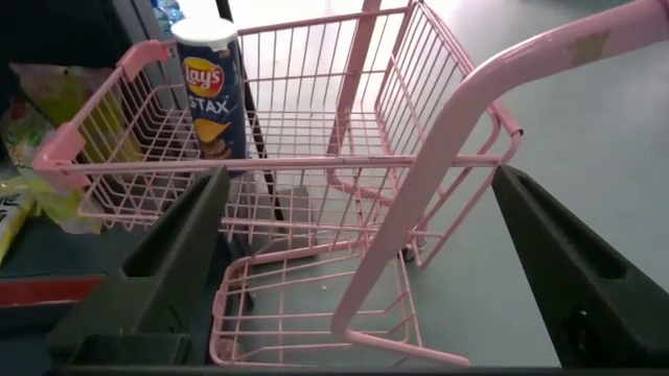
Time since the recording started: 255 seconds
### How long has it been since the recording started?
255 seconds

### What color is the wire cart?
The wire cart is pink.

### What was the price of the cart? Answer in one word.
Unknown

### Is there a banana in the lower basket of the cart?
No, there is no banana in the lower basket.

### Is point (95, 274) at a shallower depth than the chip can @ (214, 94)?
No

### How far back from the lens is point (624, 218) (cm)? Use a full sentence.
From the viewpoint of this photo, point (624, 218) is 115.8 centimeters away.

